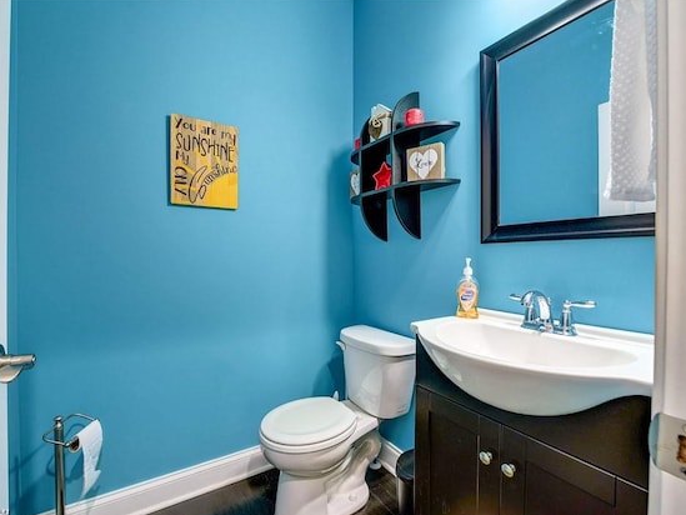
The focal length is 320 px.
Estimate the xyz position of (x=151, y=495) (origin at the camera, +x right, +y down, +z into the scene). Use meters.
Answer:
(-0.82, 1.02, 1.34)

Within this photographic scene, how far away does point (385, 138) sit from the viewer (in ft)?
4.68

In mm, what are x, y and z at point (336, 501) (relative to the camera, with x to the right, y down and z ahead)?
(-28, 1047, 1345)

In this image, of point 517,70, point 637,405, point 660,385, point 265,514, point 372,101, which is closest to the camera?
point 660,385

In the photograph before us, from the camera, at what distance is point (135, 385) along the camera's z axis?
1325 mm

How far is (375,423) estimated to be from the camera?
141 cm

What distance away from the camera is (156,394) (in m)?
1.36

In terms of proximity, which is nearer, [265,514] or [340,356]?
[265,514]

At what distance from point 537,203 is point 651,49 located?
66 centimetres

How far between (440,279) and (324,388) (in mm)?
934

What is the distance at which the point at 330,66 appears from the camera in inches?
71.5

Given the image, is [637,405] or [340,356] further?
[340,356]

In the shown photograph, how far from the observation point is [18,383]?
113cm

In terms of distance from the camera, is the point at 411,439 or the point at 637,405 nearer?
the point at 637,405

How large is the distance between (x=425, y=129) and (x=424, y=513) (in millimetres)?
1390

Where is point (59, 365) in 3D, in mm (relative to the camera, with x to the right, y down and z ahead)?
(-1087, 414, 1196)

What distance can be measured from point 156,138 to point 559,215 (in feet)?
5.14

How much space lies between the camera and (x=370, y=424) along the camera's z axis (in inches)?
55.0

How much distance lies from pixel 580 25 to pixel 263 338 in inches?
66.7

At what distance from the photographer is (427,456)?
96cm

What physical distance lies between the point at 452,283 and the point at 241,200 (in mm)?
1050

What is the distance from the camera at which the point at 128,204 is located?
1.30 m

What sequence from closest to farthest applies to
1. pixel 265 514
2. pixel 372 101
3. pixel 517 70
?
pixel 517 70, pixel 265 514, pixel 372 101
